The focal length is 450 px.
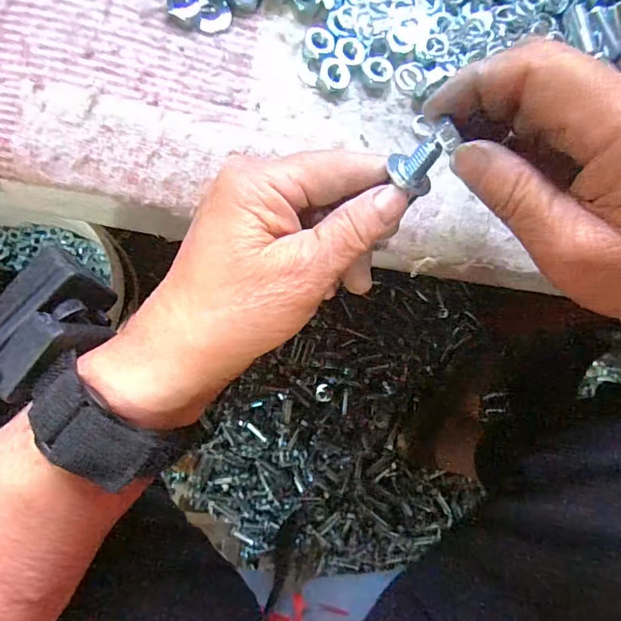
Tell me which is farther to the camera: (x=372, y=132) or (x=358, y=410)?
(x=358, y=410)

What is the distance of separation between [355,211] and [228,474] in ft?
1.711

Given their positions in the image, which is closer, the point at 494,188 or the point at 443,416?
the point at 494,188

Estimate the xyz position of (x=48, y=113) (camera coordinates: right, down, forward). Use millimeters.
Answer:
(-115, -86, 198)

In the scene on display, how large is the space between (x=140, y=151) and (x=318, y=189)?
0.094 meters

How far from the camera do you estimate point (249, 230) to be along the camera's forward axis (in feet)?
0.510

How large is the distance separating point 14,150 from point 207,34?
0.111 m

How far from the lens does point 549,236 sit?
0.149 metres

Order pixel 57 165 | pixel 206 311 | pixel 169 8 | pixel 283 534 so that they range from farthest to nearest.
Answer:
1. pixel 283 534
2. pixel 169 8
3. pixel 57 165
4. pixel 206 311

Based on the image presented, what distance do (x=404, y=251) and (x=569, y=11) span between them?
0.630 ft

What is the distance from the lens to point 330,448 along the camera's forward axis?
1.987 ft

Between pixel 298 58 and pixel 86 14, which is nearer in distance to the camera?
pixel 86 14

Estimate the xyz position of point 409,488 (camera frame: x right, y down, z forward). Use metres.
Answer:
(0.154, 0.276, 0.700)

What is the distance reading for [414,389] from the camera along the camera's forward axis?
27.64 inches

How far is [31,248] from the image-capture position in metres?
0.576

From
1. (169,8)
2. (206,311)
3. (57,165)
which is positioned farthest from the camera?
(169,8)

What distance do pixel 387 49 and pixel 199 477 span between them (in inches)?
22.24

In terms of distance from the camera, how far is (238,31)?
0.238m

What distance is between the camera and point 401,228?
0.784 feet

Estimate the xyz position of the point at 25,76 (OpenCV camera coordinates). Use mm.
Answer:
(-125, -102, 198)

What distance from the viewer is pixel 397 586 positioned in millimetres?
388

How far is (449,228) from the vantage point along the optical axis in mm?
241

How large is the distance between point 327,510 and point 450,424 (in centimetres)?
23.7
